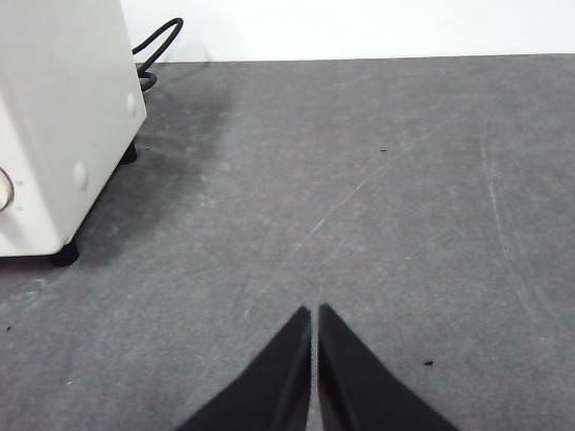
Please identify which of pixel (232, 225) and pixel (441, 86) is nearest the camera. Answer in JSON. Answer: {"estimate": "pixel (232, 225)"}
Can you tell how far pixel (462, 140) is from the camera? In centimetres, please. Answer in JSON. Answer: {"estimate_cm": 45.8}
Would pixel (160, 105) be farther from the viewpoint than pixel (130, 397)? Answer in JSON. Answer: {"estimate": true}
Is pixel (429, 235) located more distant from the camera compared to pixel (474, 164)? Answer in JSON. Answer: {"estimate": false}
